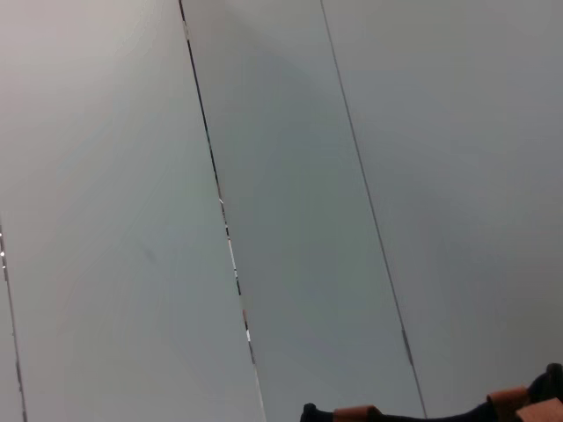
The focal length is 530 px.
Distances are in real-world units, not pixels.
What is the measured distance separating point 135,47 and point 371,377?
72.6 centimetres

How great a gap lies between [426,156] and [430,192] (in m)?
0.046

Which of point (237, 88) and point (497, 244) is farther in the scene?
point (237, 88)

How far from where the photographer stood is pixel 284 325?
871 millimetres

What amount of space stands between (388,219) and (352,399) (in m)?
0.263

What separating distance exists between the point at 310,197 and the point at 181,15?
52.3 centimetres

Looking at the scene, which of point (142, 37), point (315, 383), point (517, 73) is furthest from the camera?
point (142, 37)

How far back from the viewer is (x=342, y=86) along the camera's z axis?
77.0cm

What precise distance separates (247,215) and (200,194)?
0.114 metres

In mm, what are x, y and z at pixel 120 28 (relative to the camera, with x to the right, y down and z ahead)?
(-311, -343, 1004)

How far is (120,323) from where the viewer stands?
0.873 meters

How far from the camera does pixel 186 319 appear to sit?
3.051 ft

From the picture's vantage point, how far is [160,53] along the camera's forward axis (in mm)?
1036

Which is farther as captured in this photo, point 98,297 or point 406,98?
point 98,297

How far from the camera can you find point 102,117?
940 millimetres

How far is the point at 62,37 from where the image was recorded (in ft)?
3.073

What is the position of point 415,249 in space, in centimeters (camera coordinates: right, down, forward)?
(16.2, 4.7, 67.5)

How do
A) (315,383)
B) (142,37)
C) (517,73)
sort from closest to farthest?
(517,73)
(315,383)
(142,37)

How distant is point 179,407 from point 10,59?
2.086 ft

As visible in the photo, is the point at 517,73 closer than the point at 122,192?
Yes

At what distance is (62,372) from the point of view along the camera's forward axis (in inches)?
32.08

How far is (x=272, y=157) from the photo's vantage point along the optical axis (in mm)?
897

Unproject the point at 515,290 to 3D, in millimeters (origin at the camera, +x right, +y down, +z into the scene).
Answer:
(243, 84, 574)
